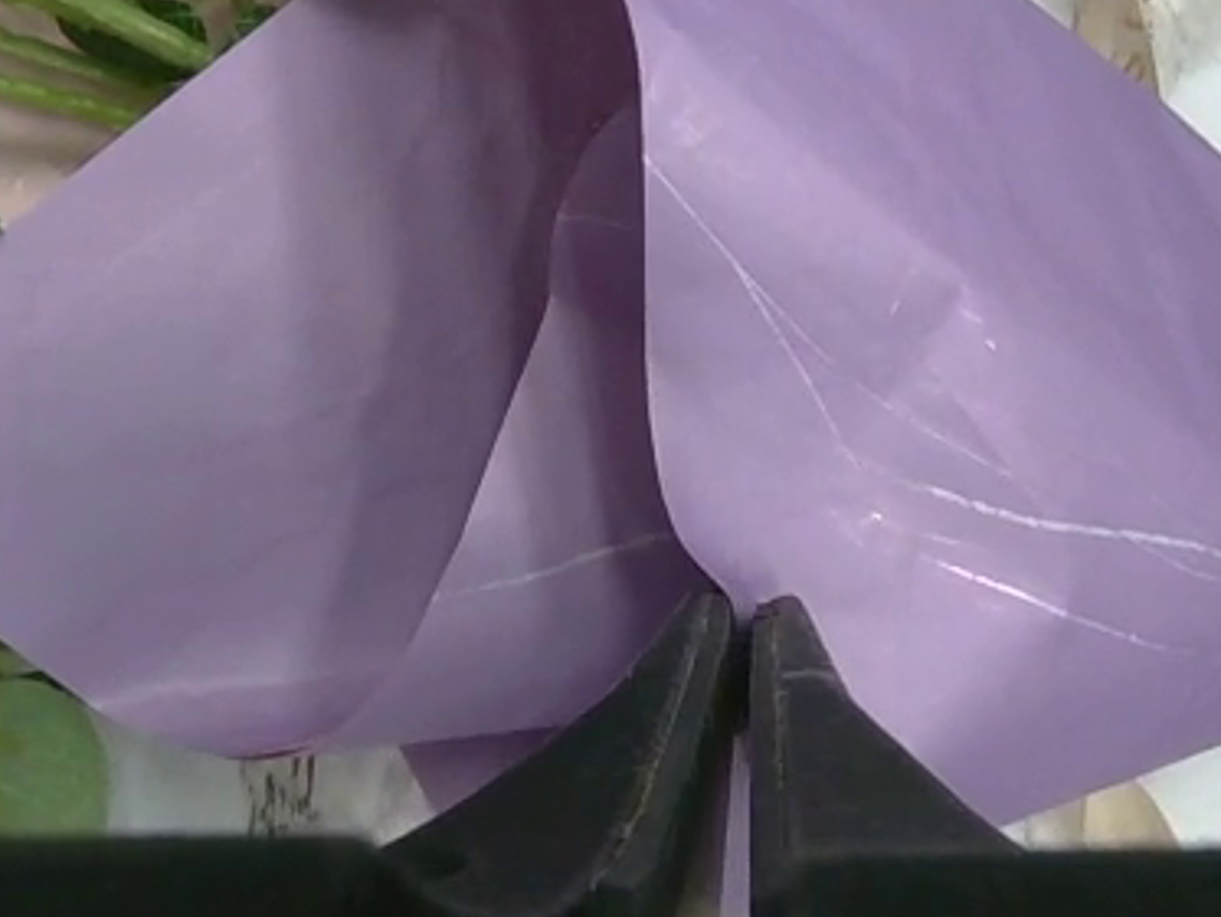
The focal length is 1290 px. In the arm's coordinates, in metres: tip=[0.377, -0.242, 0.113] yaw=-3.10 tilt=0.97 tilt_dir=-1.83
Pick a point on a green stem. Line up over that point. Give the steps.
Green stem: pixel (44, 96)
Spot straight below the gripper: (566, 586)
Error right in the picture: about -0.082 m
Error up in the picture: about 0.073 m
Picture right, in the arm's axes = (cos(yaw), sin(yaw)) = (cos(-3.10), sin(-3.10)) = (-0.999, -0.042)
Picture up, in the arm's axes = (-sin(yaw), cos(yaw)) = (0.042, -0.999)
Move = error right * picture right + error up * picture up = -0.082 * (-0.999, -0.042) + 0.073 * (0.042, -0.999) = (0.085, -0.069) m
Target = tip + move = (0.377, -0.242) + (0.085, -0.069) = (0.462, -0.311) m
Length of the move = sqrt(0.085^2 + (-0.069)^2) = 0.109 m
Lined up before moving (within 0.02 m)? 0.109 >= 0.02, so no
